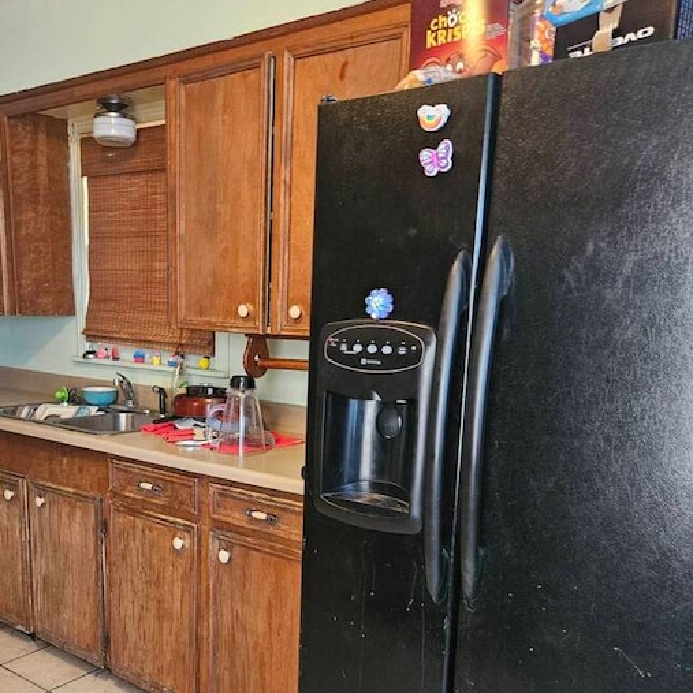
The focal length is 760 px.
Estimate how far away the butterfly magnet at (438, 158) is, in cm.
146.3
